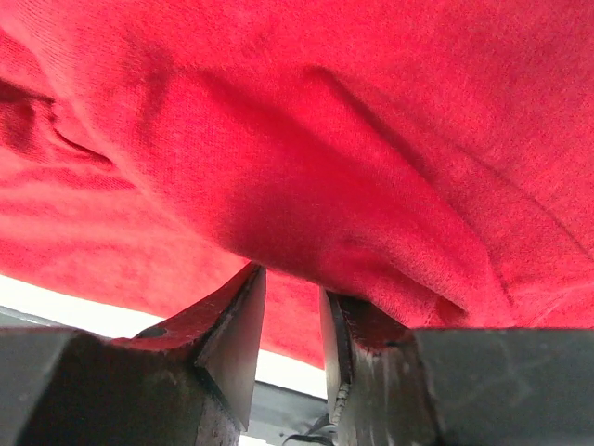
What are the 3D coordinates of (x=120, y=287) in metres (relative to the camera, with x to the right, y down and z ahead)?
(-0.091, 0.033, 0.179)

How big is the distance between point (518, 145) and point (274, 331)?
0.143 m

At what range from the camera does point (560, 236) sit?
128 millimetres

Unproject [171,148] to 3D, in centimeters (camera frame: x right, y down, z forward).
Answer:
(-3.4, -1.9, 9.3)

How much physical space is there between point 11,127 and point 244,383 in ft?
0.352

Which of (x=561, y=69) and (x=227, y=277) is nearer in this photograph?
(x=561, y=69)

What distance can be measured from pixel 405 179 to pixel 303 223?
1.37 inches

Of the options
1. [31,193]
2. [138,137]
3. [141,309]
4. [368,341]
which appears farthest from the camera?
[141,309]

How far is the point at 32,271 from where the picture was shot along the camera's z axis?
171 mm

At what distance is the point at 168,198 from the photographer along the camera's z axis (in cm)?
9.8

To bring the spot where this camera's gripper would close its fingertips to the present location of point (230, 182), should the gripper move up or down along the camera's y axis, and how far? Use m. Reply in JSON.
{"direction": "up", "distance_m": 0.029}

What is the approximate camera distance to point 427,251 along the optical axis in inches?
4.37

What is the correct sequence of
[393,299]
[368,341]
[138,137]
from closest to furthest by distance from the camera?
[368,341] < [138,137] < [393,299]

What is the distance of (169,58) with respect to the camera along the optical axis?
0.280 feet

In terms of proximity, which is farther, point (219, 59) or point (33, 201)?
point (33, 201)

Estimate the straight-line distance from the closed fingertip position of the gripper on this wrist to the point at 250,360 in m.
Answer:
0.048

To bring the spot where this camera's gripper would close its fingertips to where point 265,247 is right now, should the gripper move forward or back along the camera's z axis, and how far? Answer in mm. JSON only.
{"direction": "back", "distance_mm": 45}

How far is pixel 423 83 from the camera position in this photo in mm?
97

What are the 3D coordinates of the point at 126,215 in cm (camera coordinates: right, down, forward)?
(-7.1, -0.2, 14.6)

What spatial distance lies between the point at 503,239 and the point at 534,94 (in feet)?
0.181

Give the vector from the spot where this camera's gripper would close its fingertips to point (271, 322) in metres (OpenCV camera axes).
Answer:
(-0.012, 0.034, 0.040)

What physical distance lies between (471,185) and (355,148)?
0.144 feet

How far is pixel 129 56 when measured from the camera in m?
0.083

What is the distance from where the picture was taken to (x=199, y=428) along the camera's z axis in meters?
0.067

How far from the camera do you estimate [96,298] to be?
0.601 feet

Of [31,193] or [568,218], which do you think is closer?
[568,218]
